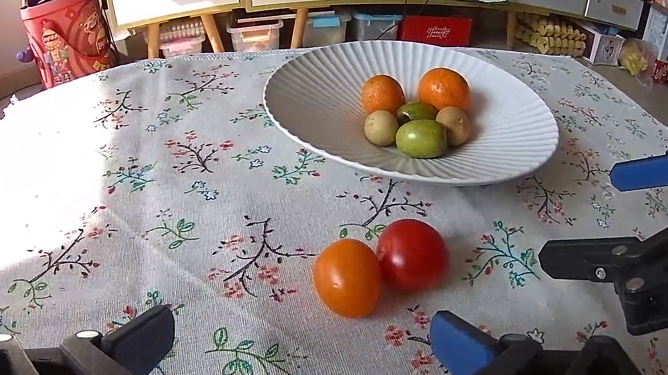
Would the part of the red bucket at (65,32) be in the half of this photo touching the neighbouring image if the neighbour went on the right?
no
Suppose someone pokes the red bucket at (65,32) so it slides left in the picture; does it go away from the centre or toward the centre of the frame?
away from the centre
